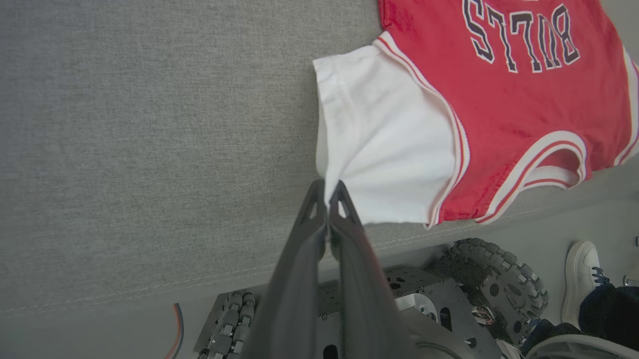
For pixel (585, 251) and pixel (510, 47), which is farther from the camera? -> Measured from the camera, the farther of pixel (585, 251) and pixel (510, 47) is pixel (585, 251).
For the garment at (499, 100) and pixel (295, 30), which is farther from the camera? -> Measured from the camera, the farther of the garment at (499, 100) and pixel (295, 30) is the garment at (499, 100).
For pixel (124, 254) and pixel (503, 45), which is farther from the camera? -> Measured from the camera, the farther of pixel (124, 254) and pixel (503, 45) is pixel (503, 45).
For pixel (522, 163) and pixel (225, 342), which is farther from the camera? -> Measured from the camera, the farther of pixel (522, 163) and pixel (225, 342) is pixel (225, 342).
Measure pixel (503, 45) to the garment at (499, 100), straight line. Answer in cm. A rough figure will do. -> Straight-line distance, pixel (503, 45) to the garment at (499, 100): 5 centimeters.
